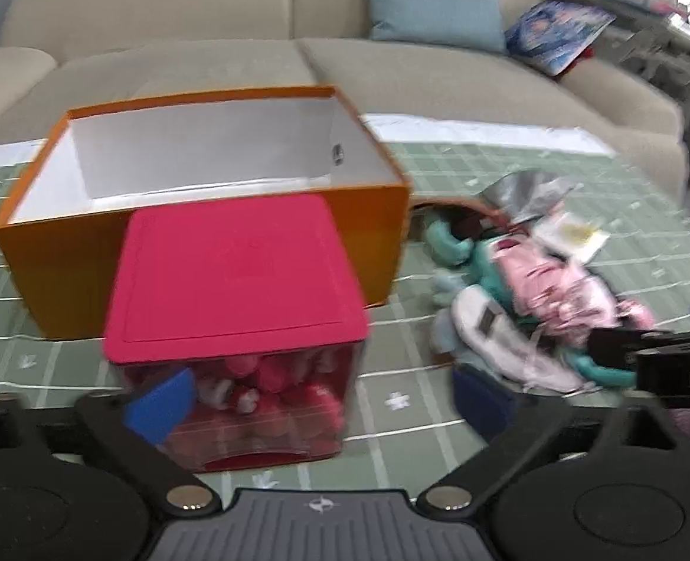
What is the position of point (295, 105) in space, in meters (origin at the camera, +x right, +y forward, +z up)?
(-0.049, 0.422, 0.177)

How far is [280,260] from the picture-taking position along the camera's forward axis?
8.56 inches

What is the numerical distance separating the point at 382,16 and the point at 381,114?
0.569m

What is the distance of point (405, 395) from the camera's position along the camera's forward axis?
0.296 metres

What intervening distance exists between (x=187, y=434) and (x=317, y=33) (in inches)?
48.42

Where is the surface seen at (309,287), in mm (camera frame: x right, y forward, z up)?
(-16, 205, -3)

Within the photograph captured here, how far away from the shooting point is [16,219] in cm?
24.4

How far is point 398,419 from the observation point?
282 millimetres

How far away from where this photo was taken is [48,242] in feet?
0.760

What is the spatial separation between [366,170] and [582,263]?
24.0 cm

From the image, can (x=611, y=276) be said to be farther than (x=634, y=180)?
No

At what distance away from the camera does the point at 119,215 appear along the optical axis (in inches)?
9.21

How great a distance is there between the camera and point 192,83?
744mm

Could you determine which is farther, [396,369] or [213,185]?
[213,185]

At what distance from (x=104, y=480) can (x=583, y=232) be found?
49.4 centimetres

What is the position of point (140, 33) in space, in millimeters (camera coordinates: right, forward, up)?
(-573, 1010, 696)

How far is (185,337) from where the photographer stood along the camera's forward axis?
0.175 metres

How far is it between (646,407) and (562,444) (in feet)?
0.071

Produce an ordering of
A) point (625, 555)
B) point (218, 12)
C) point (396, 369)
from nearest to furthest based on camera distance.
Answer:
point (625, 555) → point (396, 369) → point (218, 12)

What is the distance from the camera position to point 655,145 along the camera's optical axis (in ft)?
2.896

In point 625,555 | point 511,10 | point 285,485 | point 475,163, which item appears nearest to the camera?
point 625,555

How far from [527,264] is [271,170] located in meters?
0.281

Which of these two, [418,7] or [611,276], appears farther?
[418,7]
